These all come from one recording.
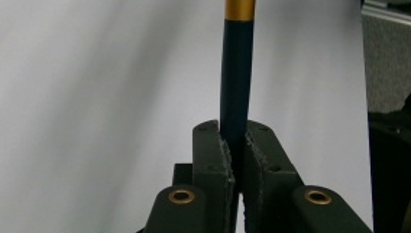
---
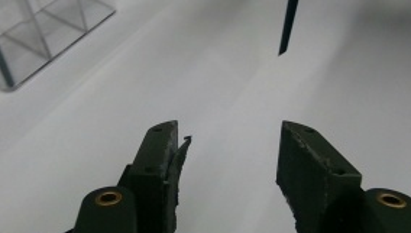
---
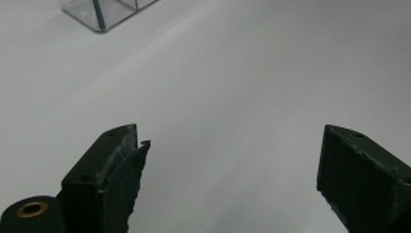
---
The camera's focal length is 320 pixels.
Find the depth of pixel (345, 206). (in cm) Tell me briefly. Maybe 8.7 centimetres.
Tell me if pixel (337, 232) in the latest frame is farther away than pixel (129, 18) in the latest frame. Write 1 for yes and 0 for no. 0
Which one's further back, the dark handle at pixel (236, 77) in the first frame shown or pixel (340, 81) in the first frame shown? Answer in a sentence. The more distant is pixel (340, 81) in the first frame shown.
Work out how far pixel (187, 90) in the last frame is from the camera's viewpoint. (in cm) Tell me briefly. 23.4 centimetres from the camera.
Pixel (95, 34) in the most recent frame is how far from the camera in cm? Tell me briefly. Maybe 26.9 centimetres.
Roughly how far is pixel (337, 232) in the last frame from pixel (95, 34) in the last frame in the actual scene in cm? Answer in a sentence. I'd say 23.6 centimetres.
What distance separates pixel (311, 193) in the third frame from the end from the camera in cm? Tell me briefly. 7.4 centimetres from the camera.
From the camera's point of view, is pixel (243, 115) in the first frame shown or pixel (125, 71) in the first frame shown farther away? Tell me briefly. Pixel (125, 71) in the first frame shown.
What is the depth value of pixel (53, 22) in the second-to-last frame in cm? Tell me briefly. About 24.1 centimetres.
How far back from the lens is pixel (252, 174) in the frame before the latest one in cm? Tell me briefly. Roughly 21.3 centimetres.
